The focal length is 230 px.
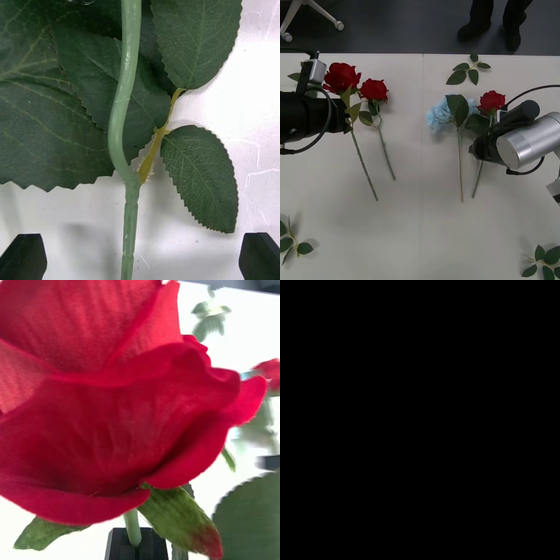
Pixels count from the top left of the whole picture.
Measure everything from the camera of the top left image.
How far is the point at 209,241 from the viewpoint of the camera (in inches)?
4.62

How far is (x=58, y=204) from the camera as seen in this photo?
0.396 ft

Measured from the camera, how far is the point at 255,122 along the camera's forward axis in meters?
0.101

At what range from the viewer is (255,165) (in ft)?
0.347

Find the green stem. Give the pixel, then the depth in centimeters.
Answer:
(129, 219), 9.7 centimeters

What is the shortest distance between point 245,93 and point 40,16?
8.7 centimetres

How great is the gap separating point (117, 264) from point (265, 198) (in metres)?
0.083

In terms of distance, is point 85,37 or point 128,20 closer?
point 128,20

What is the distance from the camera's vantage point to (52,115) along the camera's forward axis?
0.242 ft

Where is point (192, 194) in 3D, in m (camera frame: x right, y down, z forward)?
(0.022, 0.023, 0.097)

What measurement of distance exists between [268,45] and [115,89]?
66 millimetres

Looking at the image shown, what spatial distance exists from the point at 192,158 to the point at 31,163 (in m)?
0.062

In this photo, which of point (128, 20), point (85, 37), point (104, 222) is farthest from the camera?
point (104, 222)

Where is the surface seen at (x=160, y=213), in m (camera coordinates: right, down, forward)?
(0.010, 0.036, 0.116)

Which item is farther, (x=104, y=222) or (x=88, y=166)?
(x=104, y=222)

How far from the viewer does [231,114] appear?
0.331ft

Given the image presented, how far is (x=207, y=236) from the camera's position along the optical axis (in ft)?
0.384

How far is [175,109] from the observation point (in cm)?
10.3
